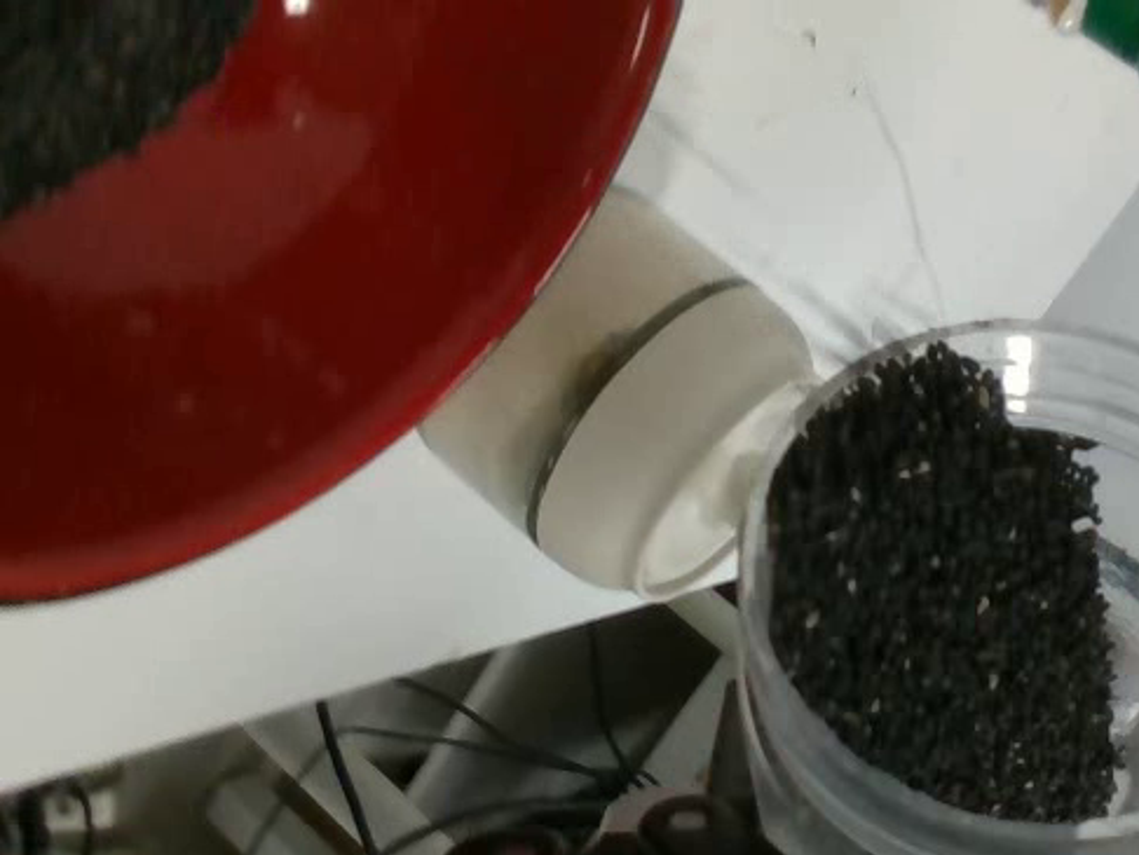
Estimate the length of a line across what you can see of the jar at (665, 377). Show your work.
Real span ≈ 7.7 cm
Endpoints: (535, 541), (744, 279)
Span in pixels = √((744 − 535)² + (541 − 279)²) = 335 px
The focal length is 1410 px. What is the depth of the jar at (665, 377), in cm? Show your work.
Distance from the camera = focal length × real span / span in pixels = 1410 × 7.7 / 335 = 32.4 cm
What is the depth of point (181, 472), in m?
0.218
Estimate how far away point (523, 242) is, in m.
0.242
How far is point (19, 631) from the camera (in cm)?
29.8
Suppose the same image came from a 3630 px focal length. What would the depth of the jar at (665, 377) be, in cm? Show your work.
Distance from the camera = focal length × real span / span in pixels = 3630 × 7.7 / 335 = 83.4 cm
